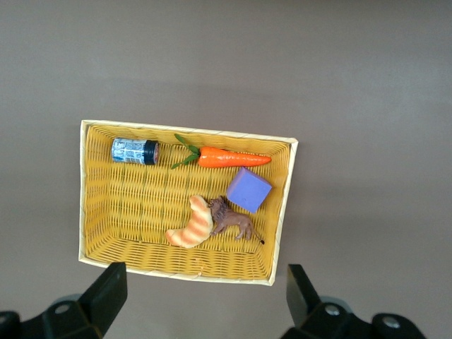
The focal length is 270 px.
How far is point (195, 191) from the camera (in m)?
0.566
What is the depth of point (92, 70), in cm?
53.1
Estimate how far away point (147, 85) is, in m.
0.536
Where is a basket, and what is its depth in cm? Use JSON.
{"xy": [131, 201], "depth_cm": 57.1}
